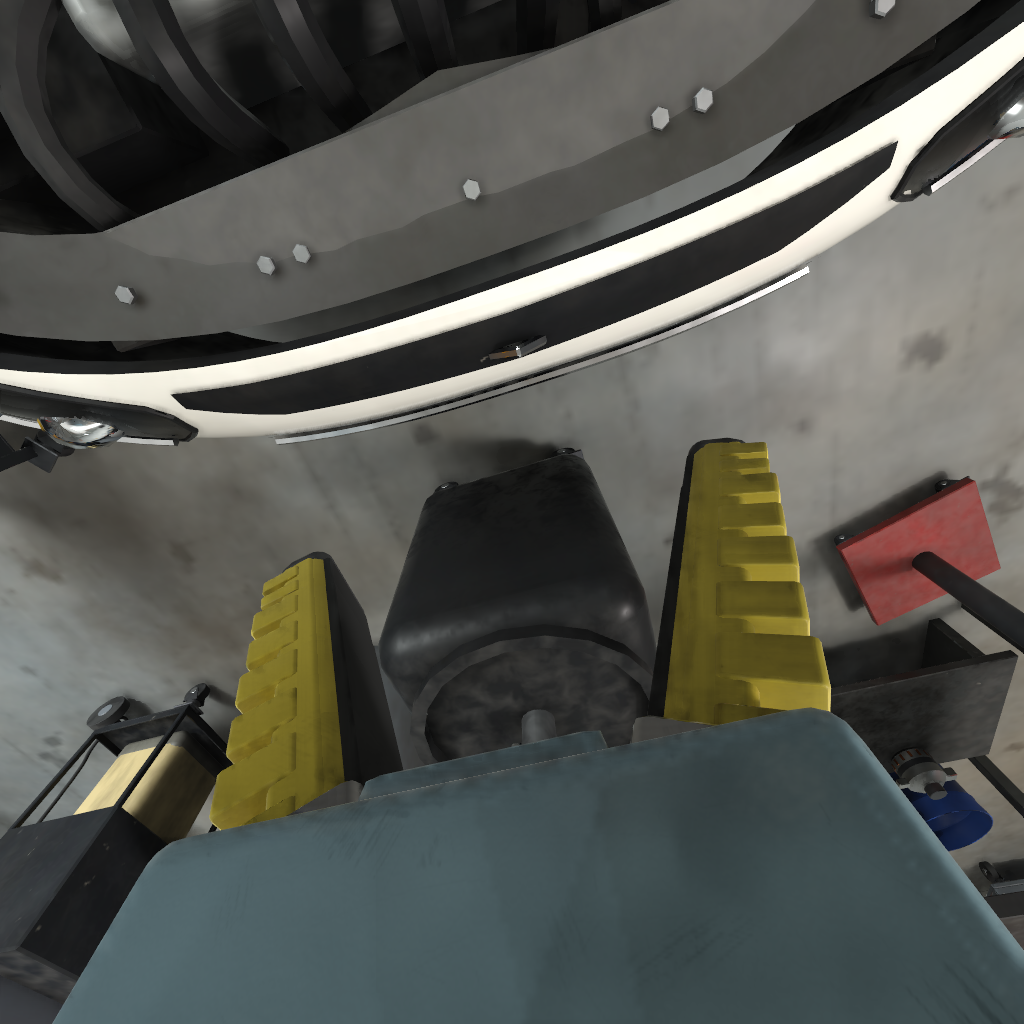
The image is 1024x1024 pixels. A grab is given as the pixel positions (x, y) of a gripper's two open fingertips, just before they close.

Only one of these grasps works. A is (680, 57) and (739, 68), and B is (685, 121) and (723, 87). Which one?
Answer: B

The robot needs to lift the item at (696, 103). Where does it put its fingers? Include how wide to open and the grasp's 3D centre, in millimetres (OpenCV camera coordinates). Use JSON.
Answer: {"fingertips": [[673, 96], [731, 102]], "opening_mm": 53, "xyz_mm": [170, -368, 408]}

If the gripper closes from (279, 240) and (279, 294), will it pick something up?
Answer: No

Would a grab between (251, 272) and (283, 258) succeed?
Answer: No

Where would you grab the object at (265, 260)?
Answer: [[262, 243], [270, 286]]

